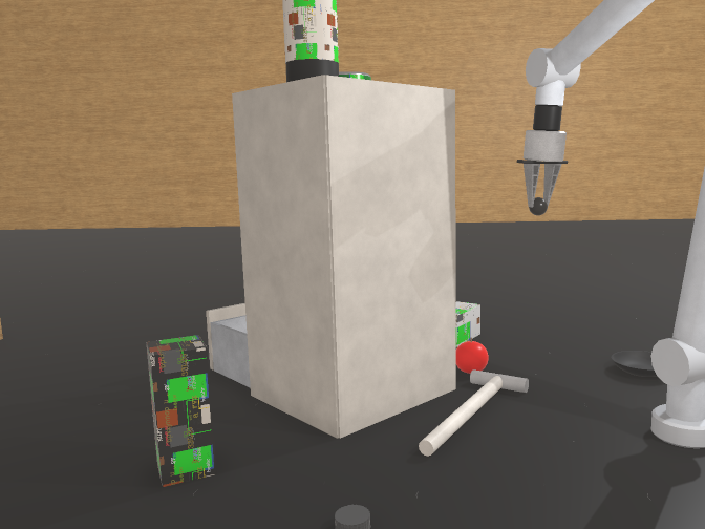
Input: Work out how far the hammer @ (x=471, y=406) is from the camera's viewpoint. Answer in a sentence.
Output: The camera is separated from the hammer @ (x=471, y=406) by 992 millimeters.
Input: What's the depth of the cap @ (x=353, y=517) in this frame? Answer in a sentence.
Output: From the viewpoint of this photo, the cap @ (x=353, y=517) is 701 millimeters away.
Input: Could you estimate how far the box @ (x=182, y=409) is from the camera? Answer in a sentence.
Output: The distance between the lens and the box @ (x=182, y=409) is 823 millimeters.
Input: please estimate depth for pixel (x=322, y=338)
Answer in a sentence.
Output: The depth at pixel (x=322, y=338) is 944 millimeters.
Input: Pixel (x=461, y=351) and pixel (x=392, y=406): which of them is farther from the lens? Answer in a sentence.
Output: Measured from the camera, the farther of pixel (x=461, y=351) and pixel (x=392, y=406) is pixel (x=461, y=351).
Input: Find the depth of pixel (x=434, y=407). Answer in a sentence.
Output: The distance between the lens and pixel (x=434, y=407) is 1049 millimeters.
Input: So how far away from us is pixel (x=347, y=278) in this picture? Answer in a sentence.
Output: From the lens, pixel (x=347, y=278) is about 924 millimeters away.
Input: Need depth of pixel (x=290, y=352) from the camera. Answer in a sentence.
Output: Pixel (x=290, y=352) lies at roughly 1022 millimeters from the camera.
